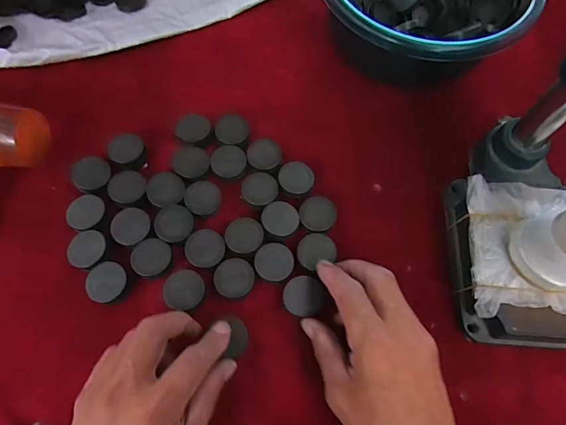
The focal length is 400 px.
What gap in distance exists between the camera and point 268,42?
41.6 cm

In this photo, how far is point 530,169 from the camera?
1.162ft

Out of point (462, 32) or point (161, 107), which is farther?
point (161, 107)

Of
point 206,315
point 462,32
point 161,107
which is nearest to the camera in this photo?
point 206,315

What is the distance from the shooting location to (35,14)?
413mm

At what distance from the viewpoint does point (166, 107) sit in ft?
1.248

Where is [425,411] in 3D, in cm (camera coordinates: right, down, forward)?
(8.4, 11.6, 23.3)

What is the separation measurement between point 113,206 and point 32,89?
16.6 centimetres

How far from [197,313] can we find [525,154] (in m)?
0.305

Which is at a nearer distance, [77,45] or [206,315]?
[206,315]

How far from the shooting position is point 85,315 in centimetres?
30.7

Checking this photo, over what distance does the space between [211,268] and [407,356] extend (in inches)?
6.35

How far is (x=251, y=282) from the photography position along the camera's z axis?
12.55 inches

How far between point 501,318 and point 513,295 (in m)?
0.021

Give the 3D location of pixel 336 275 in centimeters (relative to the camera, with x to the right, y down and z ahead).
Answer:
(3.8, 4.5, 28.5)

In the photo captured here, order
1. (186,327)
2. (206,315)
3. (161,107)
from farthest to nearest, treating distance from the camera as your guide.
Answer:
(161,107)
(206,315)
(186,327)

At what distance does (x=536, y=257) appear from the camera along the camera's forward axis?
0.296 meters

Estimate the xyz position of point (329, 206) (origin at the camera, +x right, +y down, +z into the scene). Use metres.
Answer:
(0.040, -0.005, 0.341)

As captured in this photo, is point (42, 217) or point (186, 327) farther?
point (42, 217)

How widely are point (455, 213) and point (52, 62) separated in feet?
1.336

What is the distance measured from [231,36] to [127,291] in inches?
10.99

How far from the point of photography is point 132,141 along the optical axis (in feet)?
1.174

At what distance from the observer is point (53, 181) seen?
0.357 meters
